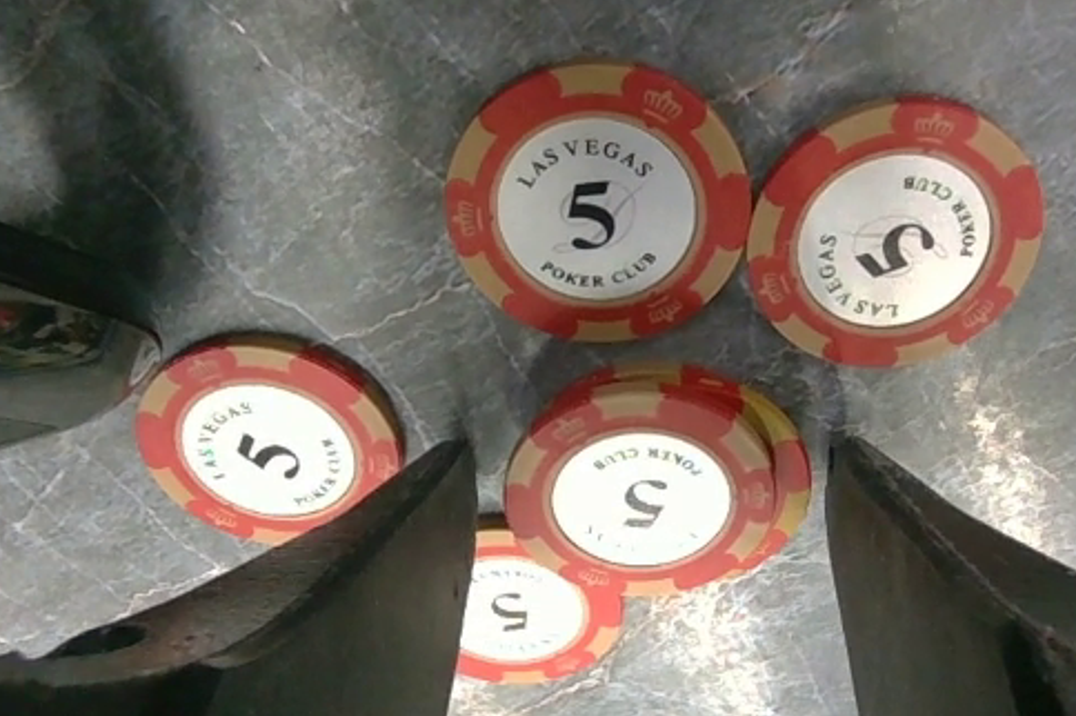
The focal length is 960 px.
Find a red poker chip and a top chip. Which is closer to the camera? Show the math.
Red poker chip: at (267, 436), depth ≈ 14.5 cm
Top chip: at (596, 201), depth ≈ 12.5 cm
Comparison: 12.5 < 14.5
Closer to the camera: top chip
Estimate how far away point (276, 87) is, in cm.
11.8
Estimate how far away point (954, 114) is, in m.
0.119
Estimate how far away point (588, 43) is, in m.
0.116
